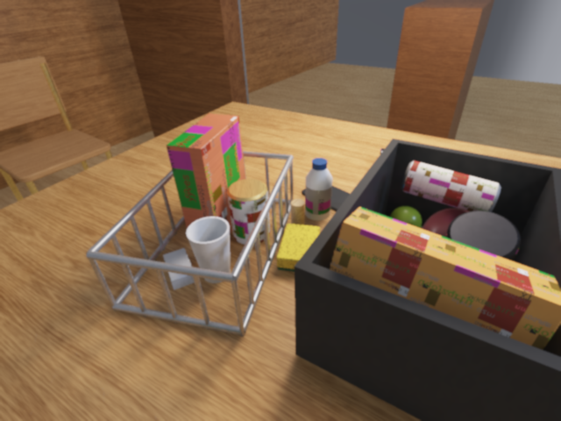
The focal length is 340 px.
the sponge at 294,245 distance to camera (millimeters) = 602
the box at 207,166 distance to camera (millimeters) = 549
the can at 450,188 distance to camera (millimeters) = 512
